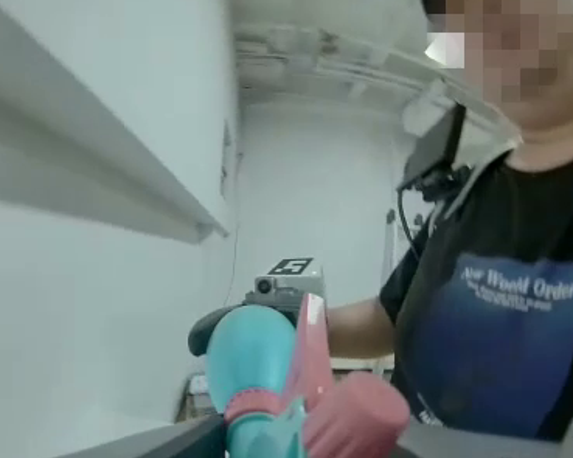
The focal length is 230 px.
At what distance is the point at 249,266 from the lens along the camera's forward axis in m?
2.342

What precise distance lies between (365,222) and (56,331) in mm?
2708

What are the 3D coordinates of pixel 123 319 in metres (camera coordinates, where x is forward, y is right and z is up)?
(0.589, -0.510, -0.264)

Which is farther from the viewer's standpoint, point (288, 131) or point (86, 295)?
point (288, 131)

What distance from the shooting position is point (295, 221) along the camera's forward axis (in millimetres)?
2501

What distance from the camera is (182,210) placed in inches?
46.54

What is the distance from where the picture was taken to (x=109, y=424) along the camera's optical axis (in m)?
0.374

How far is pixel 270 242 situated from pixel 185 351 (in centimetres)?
140.0

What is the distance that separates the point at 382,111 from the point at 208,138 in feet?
8.604

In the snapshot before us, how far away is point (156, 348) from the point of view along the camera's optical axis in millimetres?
837

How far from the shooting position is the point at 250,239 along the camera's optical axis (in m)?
2.387

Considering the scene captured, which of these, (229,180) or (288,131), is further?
(288,131)

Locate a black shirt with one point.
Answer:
[528,342]

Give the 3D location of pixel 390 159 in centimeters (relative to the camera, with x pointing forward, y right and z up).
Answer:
(283.0, 125.0, 86.9)

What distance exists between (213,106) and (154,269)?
2.823ft

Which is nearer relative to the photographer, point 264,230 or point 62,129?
point 62,129

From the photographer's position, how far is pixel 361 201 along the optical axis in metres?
2.672

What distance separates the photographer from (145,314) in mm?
747
